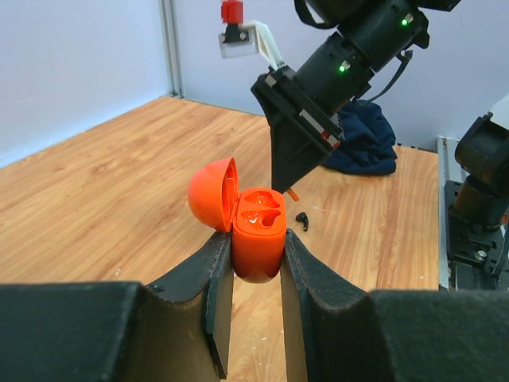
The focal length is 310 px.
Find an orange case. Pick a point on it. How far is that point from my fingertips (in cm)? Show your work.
Where the fingertips would meet: at (257, 232), depth ≈ 14.9 cm
Orange case: at (255, 212), depth ≈ 12.4 cm
Ahead = object depth - fingertip depth = 12.4 - 14.9 = -2.5 cm
Right of the fingertips ≈ -0.1 cm
Down from the fingertips ≈ -1.1 cm
Total distance = √(ahead² + right² + down²) = √((-2.5)² + (-0.1)² + (-1.1)²) = 2.7 cm
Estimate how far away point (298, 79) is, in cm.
29.2
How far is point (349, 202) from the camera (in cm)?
49.5
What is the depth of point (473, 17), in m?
0.58
